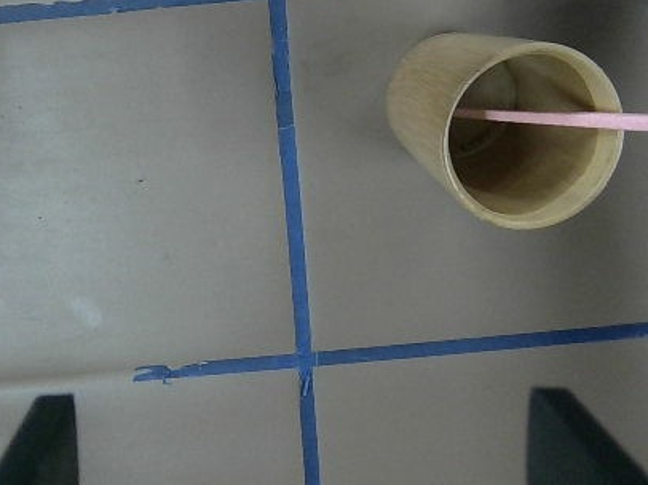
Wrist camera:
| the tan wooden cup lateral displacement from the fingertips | Right: 132 mm. |
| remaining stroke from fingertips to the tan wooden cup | 227 mm. |
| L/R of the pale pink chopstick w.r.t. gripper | Right. |
